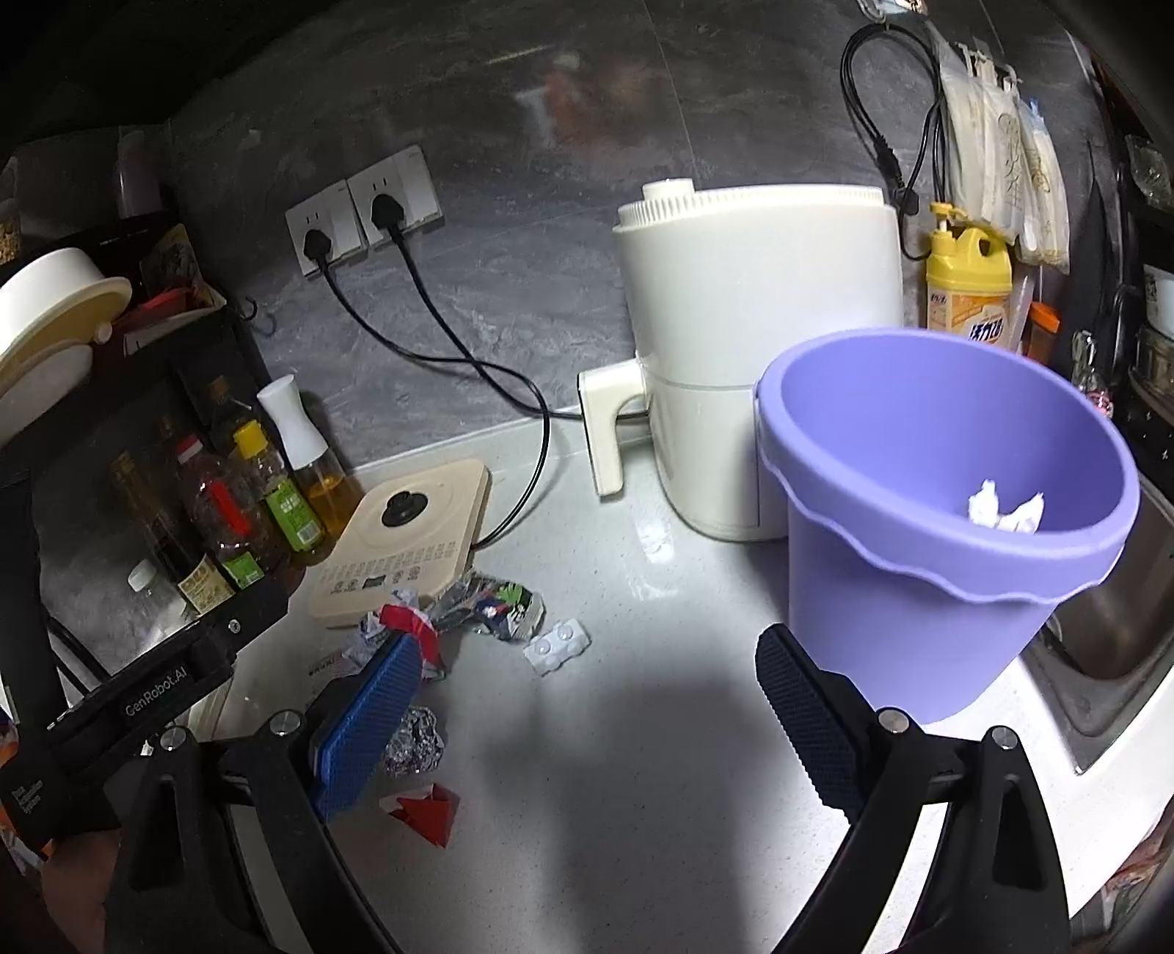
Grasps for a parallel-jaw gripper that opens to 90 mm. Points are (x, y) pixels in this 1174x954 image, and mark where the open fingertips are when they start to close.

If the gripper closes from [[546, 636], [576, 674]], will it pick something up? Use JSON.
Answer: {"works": true}

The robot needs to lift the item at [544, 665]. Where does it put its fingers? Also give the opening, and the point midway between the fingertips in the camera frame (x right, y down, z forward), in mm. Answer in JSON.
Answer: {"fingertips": [[508, 691], [610, 617]], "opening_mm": 89, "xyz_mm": [-18, 104, 297]}

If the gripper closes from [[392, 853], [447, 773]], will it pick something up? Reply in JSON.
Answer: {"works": true}

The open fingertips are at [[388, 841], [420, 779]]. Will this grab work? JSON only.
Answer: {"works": true}

